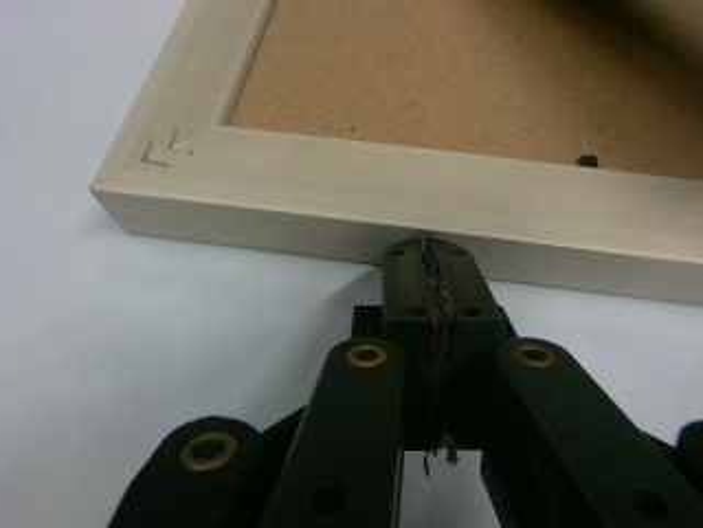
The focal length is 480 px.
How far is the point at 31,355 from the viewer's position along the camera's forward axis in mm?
114

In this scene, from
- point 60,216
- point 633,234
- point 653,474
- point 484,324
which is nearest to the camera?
point 653,474

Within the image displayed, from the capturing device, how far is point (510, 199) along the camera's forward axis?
10.5cm

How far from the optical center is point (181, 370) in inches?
4.45

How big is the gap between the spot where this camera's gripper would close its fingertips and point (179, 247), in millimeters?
67

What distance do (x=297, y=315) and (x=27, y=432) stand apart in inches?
2.45

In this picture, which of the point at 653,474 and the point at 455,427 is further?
the point at 455,427

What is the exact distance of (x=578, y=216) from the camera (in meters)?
0.10

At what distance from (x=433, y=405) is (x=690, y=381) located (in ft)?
0.26

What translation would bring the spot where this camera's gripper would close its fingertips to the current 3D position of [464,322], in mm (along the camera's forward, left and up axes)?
(-38, -2, -2)

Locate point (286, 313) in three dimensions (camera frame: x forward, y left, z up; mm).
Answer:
(117, 16, -12)

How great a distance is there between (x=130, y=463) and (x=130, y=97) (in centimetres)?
11.1

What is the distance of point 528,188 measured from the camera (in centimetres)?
10.6

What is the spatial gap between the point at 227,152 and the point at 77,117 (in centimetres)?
6.9

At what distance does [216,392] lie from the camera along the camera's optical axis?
0.11 m

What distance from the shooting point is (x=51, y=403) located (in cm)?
10.8

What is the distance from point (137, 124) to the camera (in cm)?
12.9

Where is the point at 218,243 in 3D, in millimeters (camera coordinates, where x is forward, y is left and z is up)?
(133, 36, 6)

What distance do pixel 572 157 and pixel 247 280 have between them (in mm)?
102

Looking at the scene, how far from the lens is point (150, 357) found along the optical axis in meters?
0.11

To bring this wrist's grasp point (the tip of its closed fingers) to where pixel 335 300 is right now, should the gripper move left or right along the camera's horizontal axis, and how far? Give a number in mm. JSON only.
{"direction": "left", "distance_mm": 20}

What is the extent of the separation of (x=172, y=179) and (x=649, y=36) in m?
0.17

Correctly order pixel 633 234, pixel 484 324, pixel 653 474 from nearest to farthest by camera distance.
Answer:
pixel 653 474 → pixel 484 324 → pixel 633 234

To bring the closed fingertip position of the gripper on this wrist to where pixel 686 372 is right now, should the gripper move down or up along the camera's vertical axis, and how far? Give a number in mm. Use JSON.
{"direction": "down", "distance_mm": 20}

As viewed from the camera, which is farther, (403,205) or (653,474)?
(403,205)

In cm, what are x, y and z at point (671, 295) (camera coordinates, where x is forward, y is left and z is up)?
(11.9, -8.3, -0.8)

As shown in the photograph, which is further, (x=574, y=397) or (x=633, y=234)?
(x=633, y=234)
